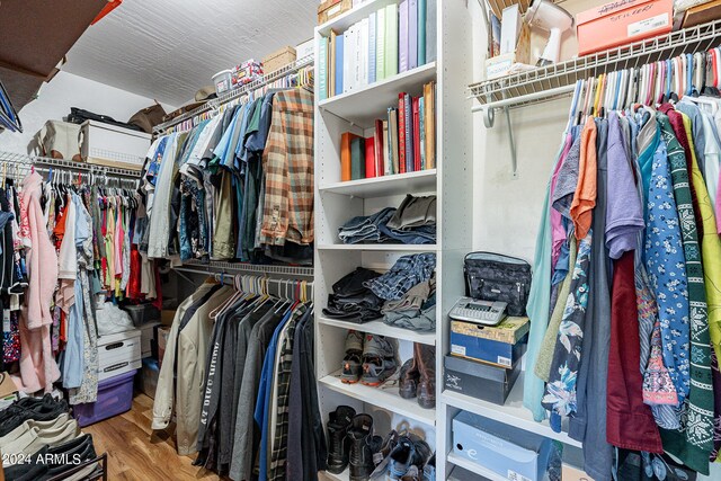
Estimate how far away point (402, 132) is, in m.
1.284
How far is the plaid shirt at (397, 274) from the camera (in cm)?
139.9
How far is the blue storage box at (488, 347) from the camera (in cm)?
108.7
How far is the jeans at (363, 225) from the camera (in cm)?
141.8
